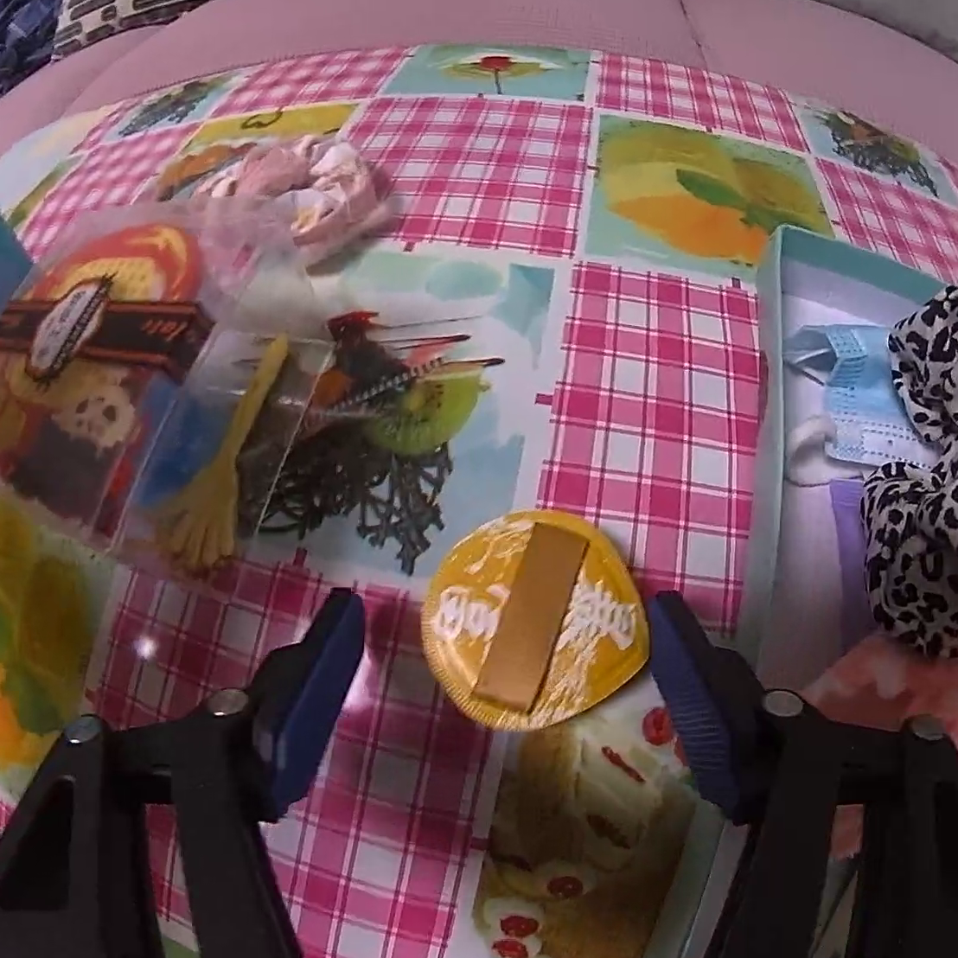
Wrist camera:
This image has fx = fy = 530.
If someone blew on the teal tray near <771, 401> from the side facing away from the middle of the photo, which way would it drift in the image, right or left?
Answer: left
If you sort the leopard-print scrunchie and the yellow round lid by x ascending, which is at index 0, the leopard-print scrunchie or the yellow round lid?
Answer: the yellow round lid
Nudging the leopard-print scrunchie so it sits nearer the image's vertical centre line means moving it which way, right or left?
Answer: left
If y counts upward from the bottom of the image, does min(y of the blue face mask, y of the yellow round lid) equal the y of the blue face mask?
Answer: no
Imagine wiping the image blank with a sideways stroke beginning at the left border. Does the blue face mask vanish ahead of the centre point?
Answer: no
